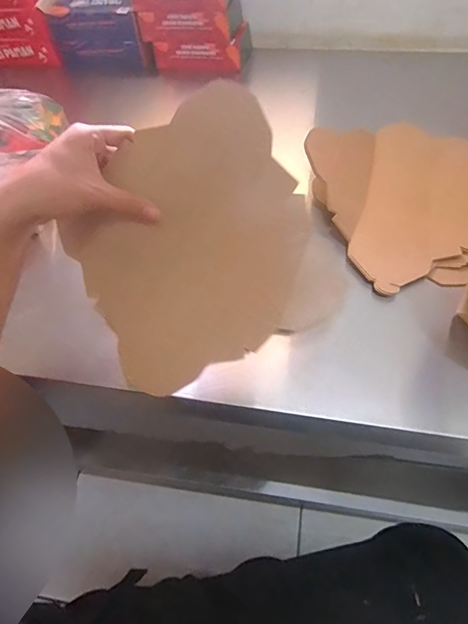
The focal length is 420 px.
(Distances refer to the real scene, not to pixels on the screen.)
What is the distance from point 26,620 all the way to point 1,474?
19.24 inches

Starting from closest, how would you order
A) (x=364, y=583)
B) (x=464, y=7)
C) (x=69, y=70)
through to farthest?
(x=364, y=583), (x=464, y=7), (x=69, y=70)

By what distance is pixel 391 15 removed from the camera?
787 mm

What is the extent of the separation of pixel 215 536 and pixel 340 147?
99.7cm

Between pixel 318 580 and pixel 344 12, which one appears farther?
pixel 344 12

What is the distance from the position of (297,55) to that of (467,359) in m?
0.778

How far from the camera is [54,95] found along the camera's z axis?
943 mm

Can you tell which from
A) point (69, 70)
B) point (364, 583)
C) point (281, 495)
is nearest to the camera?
point (364, 583)

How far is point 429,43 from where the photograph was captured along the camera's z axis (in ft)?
2.655

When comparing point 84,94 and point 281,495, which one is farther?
point 281,495

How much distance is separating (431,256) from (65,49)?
0.829 m

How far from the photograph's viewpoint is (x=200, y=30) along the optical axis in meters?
0.767

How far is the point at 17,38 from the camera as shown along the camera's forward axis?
0.834m

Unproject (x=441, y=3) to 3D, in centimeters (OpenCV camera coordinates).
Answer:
(39.3, -58.7, 75.6)

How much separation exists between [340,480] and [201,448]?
331 mm

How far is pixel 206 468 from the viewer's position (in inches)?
41.05

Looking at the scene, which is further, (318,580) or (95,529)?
(95,529)

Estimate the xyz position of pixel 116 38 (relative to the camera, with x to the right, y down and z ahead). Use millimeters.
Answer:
(-235, -547, 810)

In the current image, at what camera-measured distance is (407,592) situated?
500 mm

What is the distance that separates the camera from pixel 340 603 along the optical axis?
48.9cm

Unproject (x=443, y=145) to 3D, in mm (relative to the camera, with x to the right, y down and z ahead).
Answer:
(324, -259, 631)

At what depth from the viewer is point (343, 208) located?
1.770 ft

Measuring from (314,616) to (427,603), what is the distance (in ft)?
0.443
